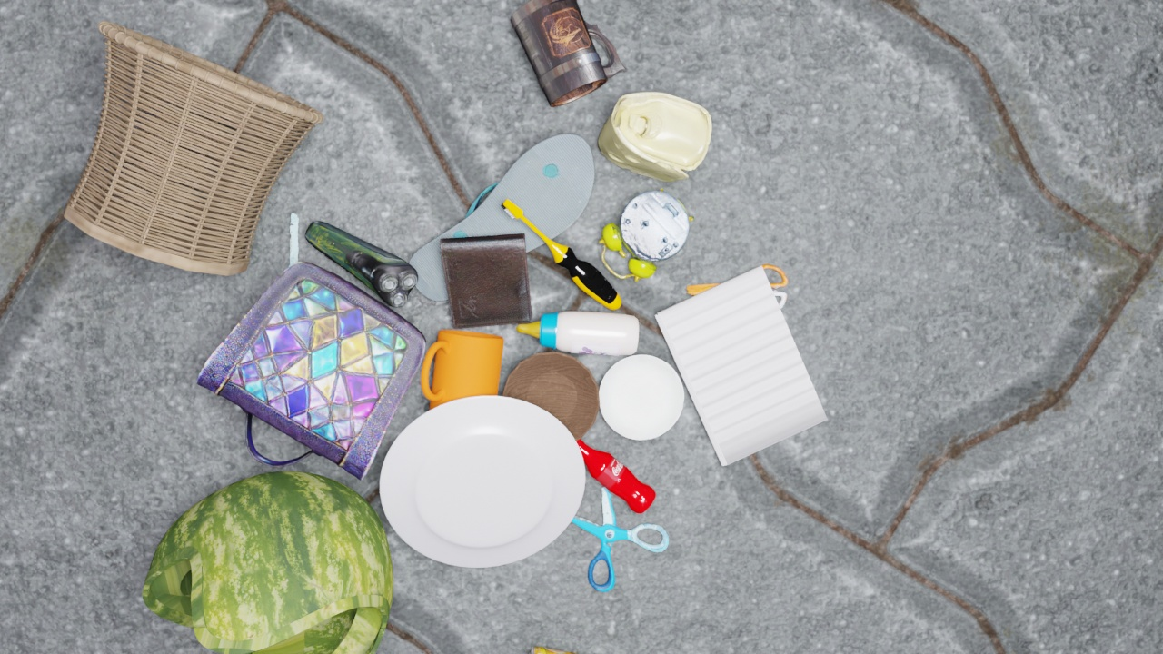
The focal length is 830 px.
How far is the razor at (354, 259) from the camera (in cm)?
98.1
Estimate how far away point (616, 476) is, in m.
1.003
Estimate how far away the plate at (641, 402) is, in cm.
102.2
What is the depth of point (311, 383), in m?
0.882
